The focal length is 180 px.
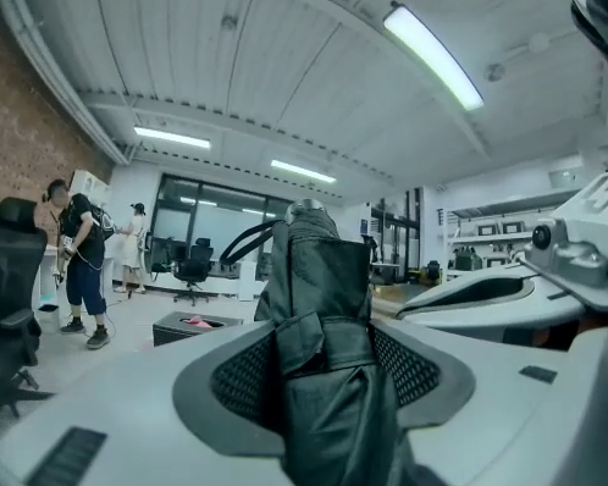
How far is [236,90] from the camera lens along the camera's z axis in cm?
182.7

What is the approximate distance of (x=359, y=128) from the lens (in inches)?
90.89

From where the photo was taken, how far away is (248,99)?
77.56 inches

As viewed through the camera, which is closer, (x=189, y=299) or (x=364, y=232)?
(x=189, y=299)

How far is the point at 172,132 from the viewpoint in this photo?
218.2cm

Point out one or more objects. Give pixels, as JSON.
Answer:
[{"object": "umbrella", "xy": [325, 354]}]

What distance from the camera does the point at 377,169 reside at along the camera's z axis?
3398mm

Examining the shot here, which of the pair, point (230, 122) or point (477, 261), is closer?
point (477, 261)

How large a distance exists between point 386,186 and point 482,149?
218.4 cm

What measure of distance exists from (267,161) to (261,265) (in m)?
2.537

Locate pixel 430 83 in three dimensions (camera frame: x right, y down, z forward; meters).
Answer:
(1.174, -1.526, 1.143)

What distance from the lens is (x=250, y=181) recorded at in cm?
452.2

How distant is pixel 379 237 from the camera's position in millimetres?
6589

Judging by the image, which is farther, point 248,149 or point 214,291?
point 214,291

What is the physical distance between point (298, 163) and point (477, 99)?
3166 mm

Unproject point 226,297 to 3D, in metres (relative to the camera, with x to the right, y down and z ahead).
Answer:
(-1.776, 1.246, 4.071)

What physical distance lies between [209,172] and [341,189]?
3.414m

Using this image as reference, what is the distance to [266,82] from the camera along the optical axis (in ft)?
5.532
